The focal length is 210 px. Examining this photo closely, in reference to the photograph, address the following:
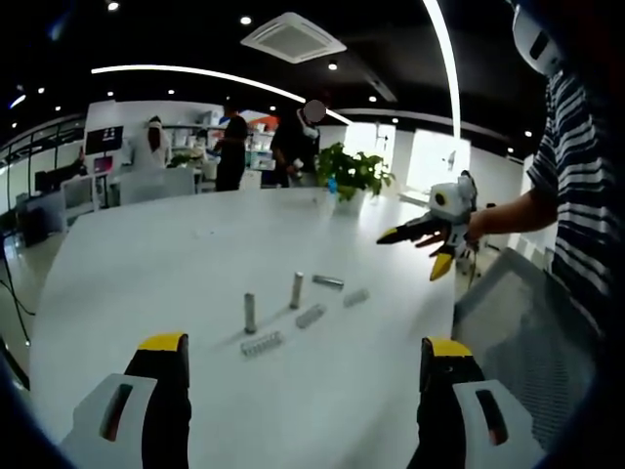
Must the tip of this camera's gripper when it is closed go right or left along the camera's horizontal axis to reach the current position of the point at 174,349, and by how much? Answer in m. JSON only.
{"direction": "left", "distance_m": 0.066}

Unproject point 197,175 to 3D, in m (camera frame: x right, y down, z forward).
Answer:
(-1.550, -0.928, 2.459)

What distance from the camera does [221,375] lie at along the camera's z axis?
170 mm

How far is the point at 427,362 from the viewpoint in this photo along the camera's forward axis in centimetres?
7.3

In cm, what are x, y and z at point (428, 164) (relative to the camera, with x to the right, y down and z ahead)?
(282.4, -185.7, 410.4)

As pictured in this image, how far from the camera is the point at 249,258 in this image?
42.7 cm

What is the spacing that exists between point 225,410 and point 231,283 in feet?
0.729

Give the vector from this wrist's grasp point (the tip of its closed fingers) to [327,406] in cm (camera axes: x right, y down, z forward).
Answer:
(1.4, 10.3, 4.0)

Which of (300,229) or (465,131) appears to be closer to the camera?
(300,229)

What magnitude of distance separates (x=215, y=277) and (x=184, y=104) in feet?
17.420

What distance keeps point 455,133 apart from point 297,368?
202.98 inches

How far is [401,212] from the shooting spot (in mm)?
1247

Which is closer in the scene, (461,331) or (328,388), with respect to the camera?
(328,388)

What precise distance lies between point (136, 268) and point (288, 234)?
411 mm

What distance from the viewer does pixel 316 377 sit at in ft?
0.625

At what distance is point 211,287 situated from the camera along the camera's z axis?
310 millimetres

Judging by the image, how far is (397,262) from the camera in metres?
0.504

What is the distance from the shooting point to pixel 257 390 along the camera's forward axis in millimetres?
164

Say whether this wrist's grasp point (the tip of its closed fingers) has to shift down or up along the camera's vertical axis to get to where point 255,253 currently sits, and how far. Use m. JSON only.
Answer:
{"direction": "up", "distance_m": 0.034}

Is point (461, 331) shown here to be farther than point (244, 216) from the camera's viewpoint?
No

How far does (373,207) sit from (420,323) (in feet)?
3.423

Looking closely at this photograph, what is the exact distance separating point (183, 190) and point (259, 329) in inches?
41.70

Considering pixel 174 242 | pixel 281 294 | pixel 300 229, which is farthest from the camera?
pixel 300 229

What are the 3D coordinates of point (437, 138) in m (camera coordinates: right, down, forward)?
(3.097, -2.518, 3.830)

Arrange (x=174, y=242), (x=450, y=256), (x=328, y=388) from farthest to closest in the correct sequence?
(x=174, y=242), (x=450, y=256), (x=328, y=388)

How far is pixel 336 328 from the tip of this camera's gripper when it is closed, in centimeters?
16.8

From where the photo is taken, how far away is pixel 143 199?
789 millimetres
